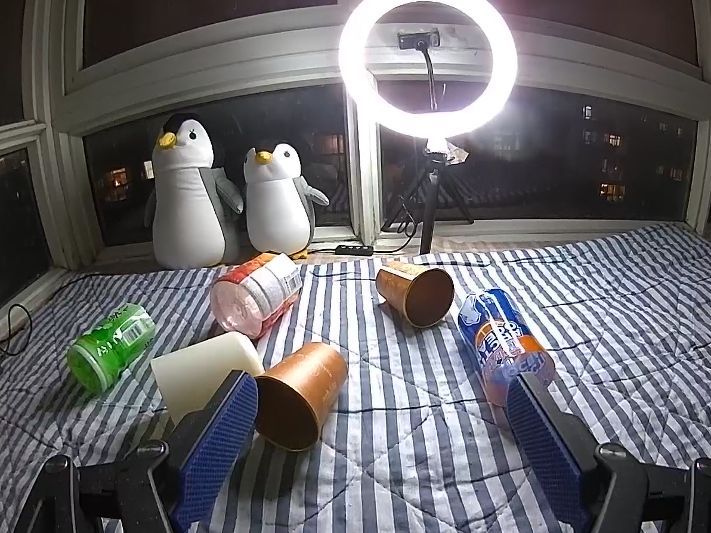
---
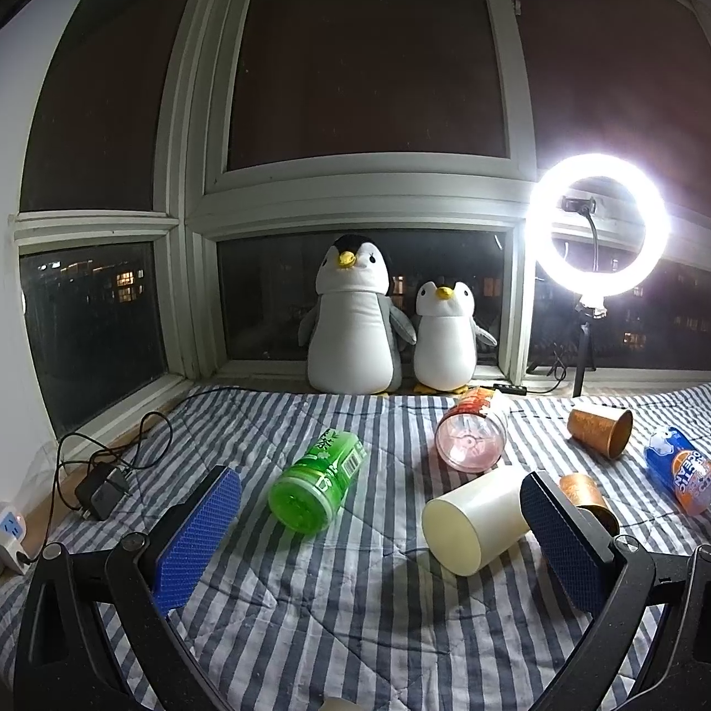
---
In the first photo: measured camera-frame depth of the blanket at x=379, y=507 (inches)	9
